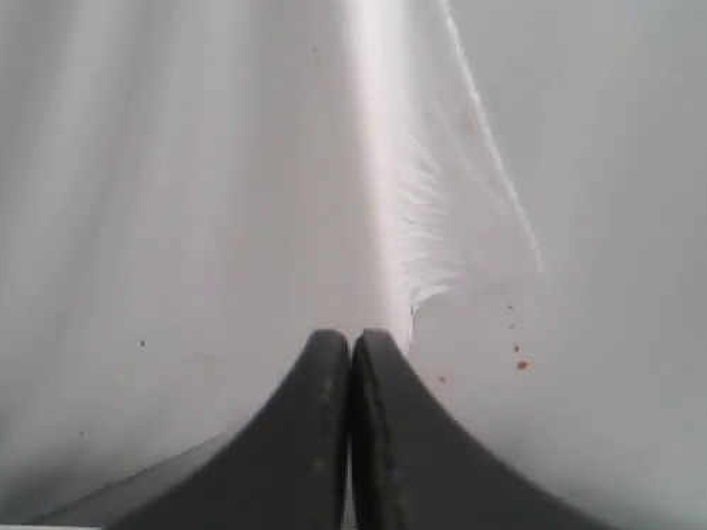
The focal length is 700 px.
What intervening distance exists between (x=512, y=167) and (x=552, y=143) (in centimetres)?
4.1

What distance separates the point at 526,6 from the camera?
1.945 feet

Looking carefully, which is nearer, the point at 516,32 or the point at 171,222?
the point at 516,32

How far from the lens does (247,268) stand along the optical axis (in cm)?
72.0

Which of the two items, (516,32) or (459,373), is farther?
(459,373)

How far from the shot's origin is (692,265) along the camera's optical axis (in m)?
0.637

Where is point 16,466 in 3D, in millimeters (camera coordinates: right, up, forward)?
(-422, -252, 898)

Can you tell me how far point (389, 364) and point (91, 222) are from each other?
0.705m

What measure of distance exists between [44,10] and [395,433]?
71.5 centimetres

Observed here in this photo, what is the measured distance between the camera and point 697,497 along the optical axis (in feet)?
2.336

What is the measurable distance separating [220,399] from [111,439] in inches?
6.33

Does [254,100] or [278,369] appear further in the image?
[278,369]

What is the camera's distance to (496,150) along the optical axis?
0.640 metres

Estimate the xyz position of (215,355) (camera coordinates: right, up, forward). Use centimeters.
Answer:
(-15.0, -9.8, 77.3)

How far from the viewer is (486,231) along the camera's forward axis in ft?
2.189

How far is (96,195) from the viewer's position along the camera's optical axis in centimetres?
73.6

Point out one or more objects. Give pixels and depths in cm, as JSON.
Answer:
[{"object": "backdrop", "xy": [171, 121], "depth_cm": 68.4}]

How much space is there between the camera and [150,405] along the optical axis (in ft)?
2.689
